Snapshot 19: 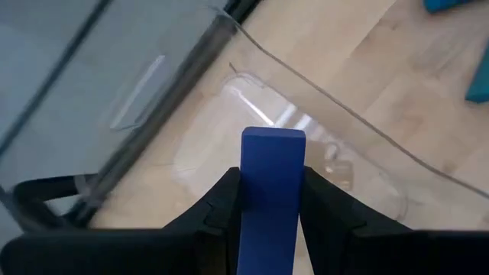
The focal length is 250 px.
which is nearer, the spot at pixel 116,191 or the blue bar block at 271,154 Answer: the blue bar block at 271,154
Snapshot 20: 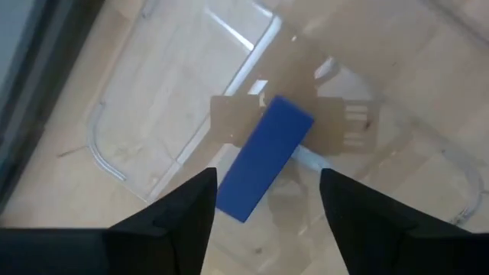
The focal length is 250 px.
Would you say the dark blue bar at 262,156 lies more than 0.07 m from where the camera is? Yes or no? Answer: yes
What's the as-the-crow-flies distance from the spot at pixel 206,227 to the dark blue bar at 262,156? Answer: approximately 0.056 m
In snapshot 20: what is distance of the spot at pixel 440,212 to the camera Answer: approximately 0.145 m
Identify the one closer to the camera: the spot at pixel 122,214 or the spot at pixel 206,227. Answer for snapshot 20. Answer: the spot at pixel 206,227
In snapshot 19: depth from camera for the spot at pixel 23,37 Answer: approximately 1.340 m
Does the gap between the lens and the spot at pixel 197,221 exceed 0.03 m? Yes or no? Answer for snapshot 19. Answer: yes
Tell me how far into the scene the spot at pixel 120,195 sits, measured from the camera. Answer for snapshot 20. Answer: approximately 0.176 m
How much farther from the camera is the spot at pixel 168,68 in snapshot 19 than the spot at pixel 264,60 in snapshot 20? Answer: 0.131 m
